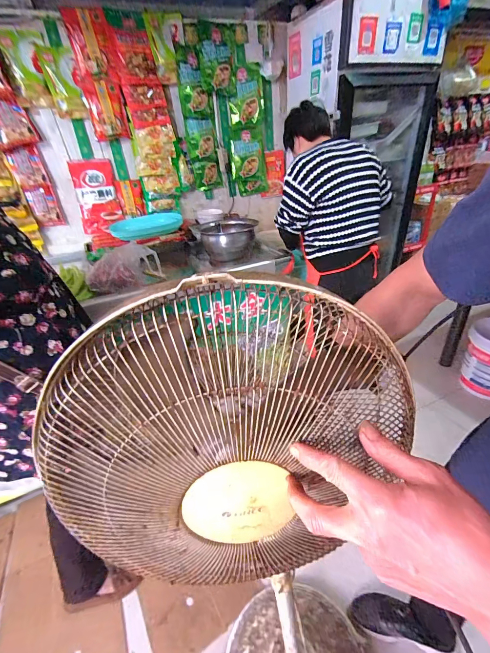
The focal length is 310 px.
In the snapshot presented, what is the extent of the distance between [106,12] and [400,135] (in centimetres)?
139.3

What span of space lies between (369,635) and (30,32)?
2.404 meters

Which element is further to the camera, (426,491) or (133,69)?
(133,69)

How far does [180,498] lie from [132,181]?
1.594 meters

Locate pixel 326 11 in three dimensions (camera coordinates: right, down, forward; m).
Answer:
(0.321, -1.241, 1.205)

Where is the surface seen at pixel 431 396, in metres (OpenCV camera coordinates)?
(1.002, 0.374, 1.642)

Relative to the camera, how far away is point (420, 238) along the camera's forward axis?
2046 millimetres

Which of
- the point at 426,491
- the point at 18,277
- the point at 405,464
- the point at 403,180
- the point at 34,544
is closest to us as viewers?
the point at 426,491

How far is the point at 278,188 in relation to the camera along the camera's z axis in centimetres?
182.8

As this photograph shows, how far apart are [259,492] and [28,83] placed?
171.8 cm

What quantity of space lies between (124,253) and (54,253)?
0.664 m

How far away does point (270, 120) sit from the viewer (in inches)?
65.08

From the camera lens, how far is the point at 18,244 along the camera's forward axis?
0.645 metres

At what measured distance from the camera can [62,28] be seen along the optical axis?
3.941 ft

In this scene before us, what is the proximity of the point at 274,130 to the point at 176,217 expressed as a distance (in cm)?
72.8

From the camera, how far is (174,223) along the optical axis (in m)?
1.576

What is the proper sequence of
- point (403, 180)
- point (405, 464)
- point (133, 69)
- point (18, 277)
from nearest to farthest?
point (405, 464) < point (18, 277) < point (133, 69) < point (403, 180)

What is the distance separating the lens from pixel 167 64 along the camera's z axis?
135.6 centimetres

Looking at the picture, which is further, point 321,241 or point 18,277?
point 321,241

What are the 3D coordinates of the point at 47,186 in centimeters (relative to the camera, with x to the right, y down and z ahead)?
(-91.2, -64.6, 140.6)

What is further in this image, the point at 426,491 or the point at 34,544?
the point at 34,544

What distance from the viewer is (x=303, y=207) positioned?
3.859 ft

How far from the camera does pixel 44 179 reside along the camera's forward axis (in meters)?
1.391
